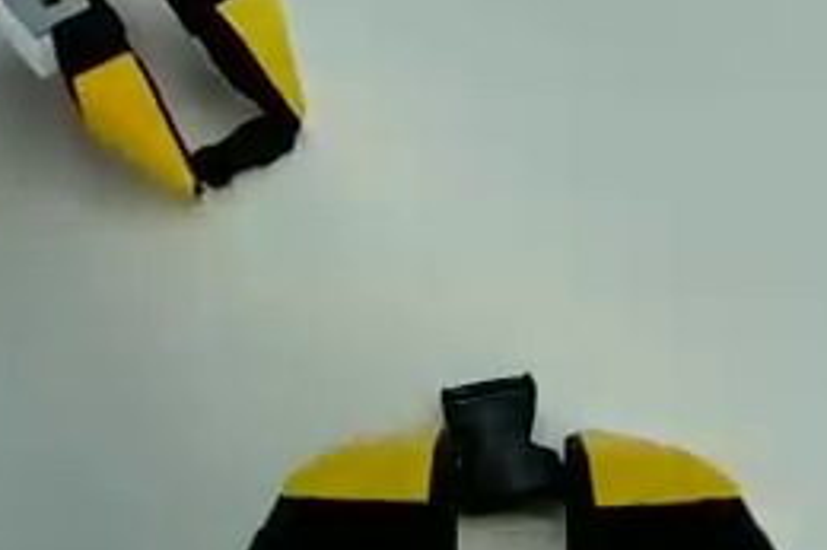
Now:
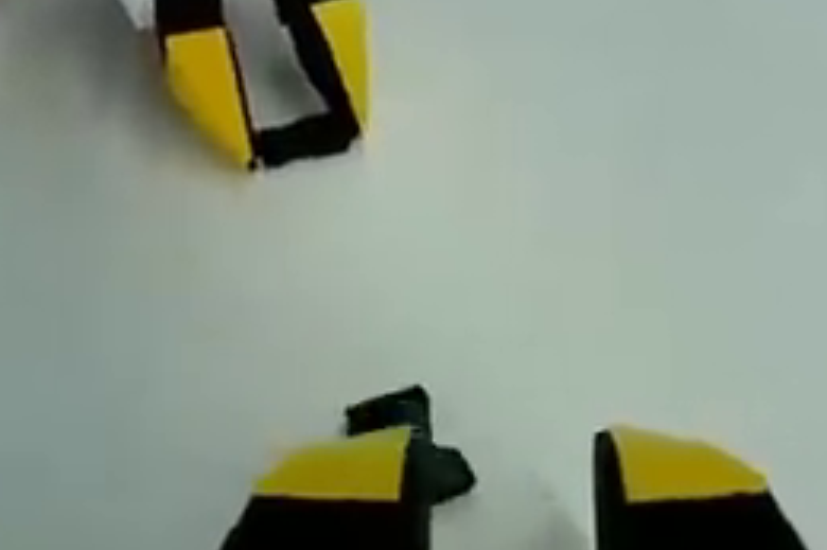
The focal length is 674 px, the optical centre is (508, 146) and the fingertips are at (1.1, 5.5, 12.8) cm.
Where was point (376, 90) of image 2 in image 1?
[305, 77]
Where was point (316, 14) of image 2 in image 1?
[224, 14]
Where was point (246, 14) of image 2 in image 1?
[153, 34]
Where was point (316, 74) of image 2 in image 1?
[239, 77]
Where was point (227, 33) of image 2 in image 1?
[136, 58]
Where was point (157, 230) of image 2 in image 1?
[111, 280]
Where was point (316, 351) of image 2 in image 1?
[296, 364]
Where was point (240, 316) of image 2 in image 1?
[214, 356]
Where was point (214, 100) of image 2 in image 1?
[140, 131]
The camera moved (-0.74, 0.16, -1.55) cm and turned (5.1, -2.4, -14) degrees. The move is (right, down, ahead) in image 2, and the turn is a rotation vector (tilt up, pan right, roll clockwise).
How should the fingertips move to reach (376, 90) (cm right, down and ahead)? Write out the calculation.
In image 1: (305, 77)
Lens distortion: too large to triangulate
Depth by eye ≈ 26.0 cm
Right of the camera = (x - centre x) · depth / focal length = (376 - 508) · 26.0 / 674 = -5.1 cm
Down from the camera = (y - centre y) · depth / focal length = (90 - 146) · 26.0 / 674 = -2.2 cm
Offset = (right, down, depth) - fingertips = (-5.1, -2.2, 26.0) - (1.1, 5.5, 12.8) = (-6.2, -7.7, 13.2) cm
Between the fingers? no
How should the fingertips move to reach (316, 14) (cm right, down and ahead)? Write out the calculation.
In image 1: (224, 14)
Lens distortion: too large to triangulate
Depth by eye ≈ 22.7 cm
Right of the camera ≈ -6.7 cm
Down from the camera ≈ -4.7 cm
Offset = (right, down, depth) - fingertips = (-6.7, -4.7, 22.7) - (1.1, 5.5, 12.8) = (-7.8, -10.2, 9.9) cm
Between the fingers? no
